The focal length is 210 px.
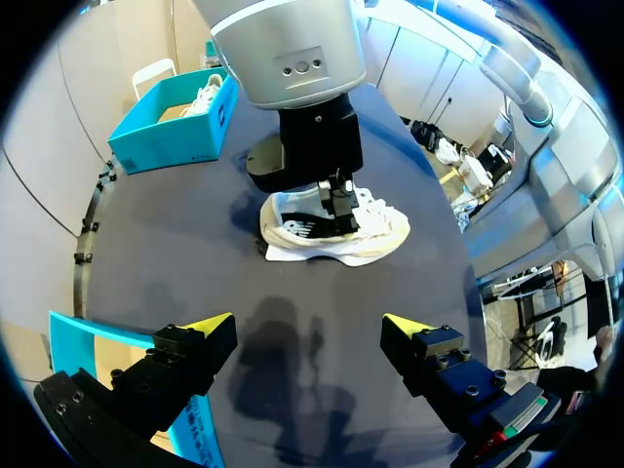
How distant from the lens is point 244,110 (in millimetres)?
558

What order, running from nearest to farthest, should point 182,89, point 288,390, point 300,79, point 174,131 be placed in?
point 300,79 → point 288,390 → point 174,131 → point 182,89

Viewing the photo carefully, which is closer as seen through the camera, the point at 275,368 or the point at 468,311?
the point at 275,368

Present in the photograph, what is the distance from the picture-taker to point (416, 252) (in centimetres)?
41.7

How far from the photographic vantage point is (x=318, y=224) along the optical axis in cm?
36.1

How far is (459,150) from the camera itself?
204.8 centimetres

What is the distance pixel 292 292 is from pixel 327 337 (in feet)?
0.322

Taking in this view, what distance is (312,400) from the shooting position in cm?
26.6

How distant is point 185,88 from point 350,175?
2.471 ft

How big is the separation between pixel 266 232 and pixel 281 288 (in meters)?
0.103

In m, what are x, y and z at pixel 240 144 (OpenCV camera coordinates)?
(-0.182, -0.247, 0.481)

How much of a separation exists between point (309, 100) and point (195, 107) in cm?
48.6

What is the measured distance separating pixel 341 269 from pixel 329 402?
24.5 centimetres

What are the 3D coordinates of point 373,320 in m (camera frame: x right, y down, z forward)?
(0.116, 0.147, 0.341)

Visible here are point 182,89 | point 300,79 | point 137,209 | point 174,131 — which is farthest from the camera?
point 182,89

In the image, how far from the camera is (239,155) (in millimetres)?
464

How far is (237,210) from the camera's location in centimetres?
39.7

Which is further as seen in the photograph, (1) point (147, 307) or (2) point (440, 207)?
(2) point (440, 207)

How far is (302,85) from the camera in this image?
0.099 m

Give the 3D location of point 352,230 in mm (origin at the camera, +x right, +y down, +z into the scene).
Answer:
(46, -9, 222)

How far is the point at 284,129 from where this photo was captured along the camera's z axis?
14.9cm

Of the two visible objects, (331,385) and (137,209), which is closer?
(331,385)

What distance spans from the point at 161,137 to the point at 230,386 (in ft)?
1.705
